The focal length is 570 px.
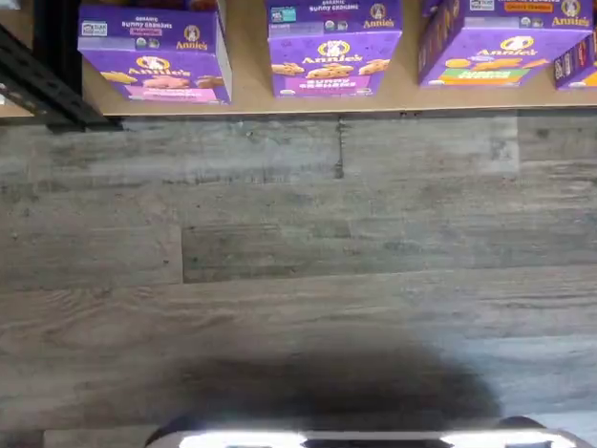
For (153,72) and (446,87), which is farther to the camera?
(446,87)

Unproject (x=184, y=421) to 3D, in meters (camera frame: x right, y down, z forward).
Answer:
(-0.152, 0.264, 0.771)

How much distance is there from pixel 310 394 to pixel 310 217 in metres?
0.254

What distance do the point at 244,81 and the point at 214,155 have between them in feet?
0.400

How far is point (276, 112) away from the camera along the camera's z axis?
2.606 ft

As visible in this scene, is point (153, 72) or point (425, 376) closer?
point (153, 72)

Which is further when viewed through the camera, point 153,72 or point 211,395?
point 211,395

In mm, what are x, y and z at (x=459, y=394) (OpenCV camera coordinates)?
(232, 244, 823)

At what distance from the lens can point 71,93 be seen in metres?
0.687

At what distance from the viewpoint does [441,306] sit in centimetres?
83.4

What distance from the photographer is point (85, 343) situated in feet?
2.712

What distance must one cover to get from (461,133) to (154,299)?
1.686 ft

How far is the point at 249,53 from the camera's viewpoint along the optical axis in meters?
0.794

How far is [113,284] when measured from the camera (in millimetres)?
835

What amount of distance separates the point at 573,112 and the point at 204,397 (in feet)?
2.250

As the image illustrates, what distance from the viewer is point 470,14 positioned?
1.957ft

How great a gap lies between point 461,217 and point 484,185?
0.059 metres

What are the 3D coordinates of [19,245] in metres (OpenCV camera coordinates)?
(-0.400, 0.032, 0.838)

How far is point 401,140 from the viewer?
85.8 centimetres

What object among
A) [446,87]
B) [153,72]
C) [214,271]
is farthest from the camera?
[214,271]

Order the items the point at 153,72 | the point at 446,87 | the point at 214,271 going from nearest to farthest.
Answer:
the point at 153,72
the point at 446,87
the point at 214,271

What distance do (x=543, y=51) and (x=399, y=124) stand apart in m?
0.247

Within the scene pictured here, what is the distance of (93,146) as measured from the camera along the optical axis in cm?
85.3
